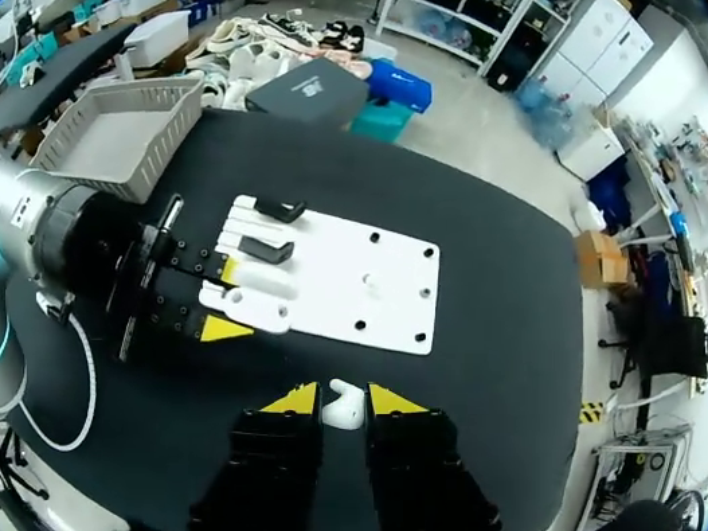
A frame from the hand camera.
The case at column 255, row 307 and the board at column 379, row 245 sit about 231 millimeters from each other.
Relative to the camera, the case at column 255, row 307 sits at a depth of 183 millimeters.
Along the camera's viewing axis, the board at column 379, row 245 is 384 millimeters out.
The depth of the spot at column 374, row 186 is 430 millimeters.
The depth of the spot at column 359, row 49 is 970 millimeters.
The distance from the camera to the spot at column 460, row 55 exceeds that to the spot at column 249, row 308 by 2213 millimeters.
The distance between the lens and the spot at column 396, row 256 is 384 millimeters.
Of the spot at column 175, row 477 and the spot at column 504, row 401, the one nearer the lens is the spot at column 175, row 477.
